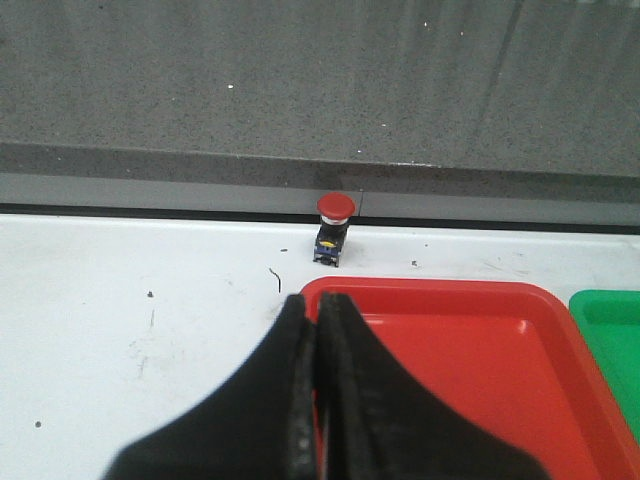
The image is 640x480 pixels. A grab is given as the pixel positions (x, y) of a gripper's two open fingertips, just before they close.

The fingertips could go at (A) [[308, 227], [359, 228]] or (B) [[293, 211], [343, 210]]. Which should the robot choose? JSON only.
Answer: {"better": "A", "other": "slips"}

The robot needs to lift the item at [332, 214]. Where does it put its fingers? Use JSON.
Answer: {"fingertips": [[305, 222], [362, 229]]}

